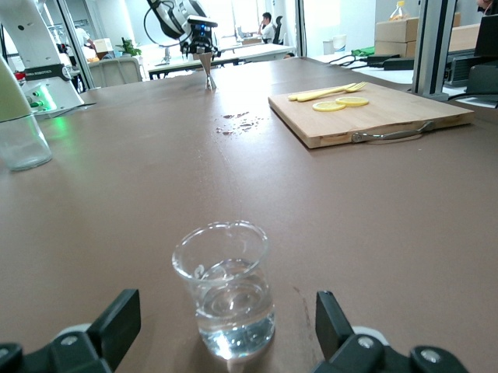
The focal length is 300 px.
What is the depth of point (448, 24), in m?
0.515
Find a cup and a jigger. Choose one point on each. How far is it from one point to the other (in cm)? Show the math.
Cup: at (25, 151), depth ~ 50.1 cm
Jigger: at (205, 57), depth ~ 95.1 cm
Gap in the image plane ~ 42.2 cm
Depth gap = 95.1 - 50.1 = 45.0 cm
Total distance = sqrt(gap in the image plane**2 + depth gap**2) = sqrt(42.2**2 + 45.0**2) = 61.7 cm
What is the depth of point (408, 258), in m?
0.209
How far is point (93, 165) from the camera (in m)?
0.479
